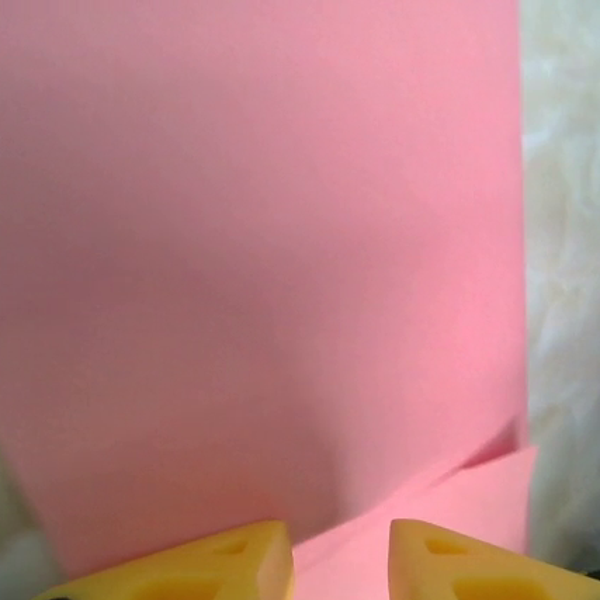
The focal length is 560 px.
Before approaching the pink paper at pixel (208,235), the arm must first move 2 cm to the left and 5 cm up.
